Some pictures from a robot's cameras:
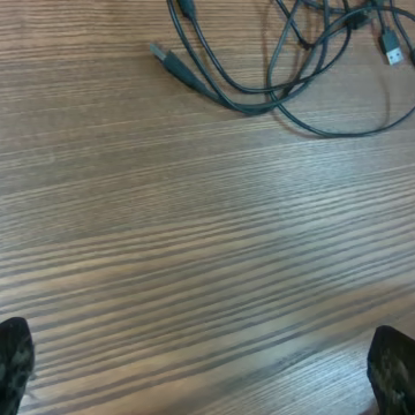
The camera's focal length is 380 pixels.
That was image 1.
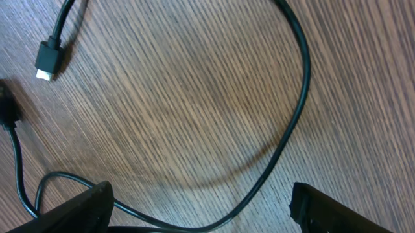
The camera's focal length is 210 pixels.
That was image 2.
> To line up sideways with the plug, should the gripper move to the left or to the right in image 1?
Right.
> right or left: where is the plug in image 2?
Left.
